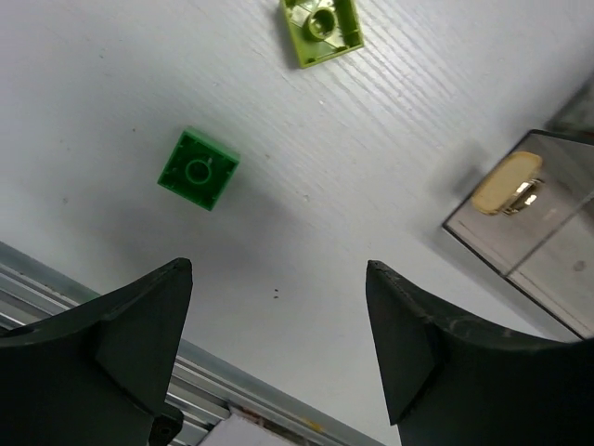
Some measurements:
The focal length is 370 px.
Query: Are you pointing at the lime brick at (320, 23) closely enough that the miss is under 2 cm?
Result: no
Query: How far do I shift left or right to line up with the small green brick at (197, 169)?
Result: left by 4.4 cm
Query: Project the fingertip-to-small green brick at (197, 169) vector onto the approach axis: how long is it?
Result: about 6.3 cm
